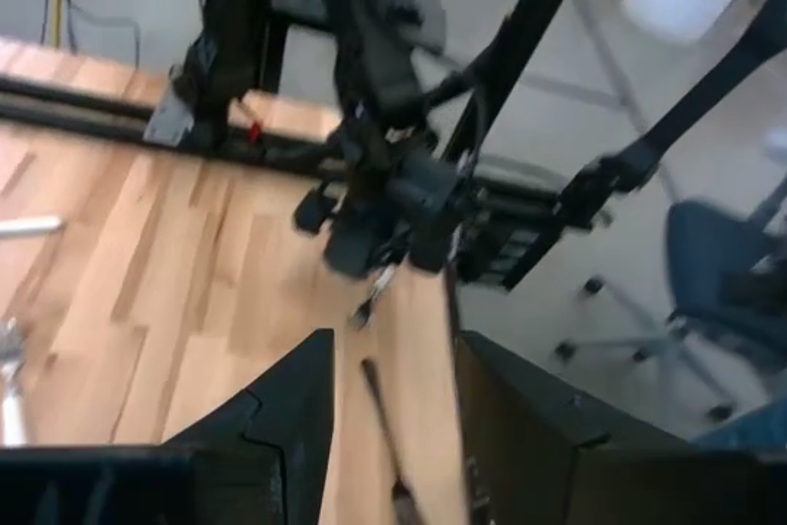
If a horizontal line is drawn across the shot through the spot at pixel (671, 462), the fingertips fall above it.
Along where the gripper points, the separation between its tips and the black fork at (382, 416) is 34.4cm.
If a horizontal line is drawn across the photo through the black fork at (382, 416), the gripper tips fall above it.
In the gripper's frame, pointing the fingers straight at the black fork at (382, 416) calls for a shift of 2.1cm to the right and 28.2cm down.
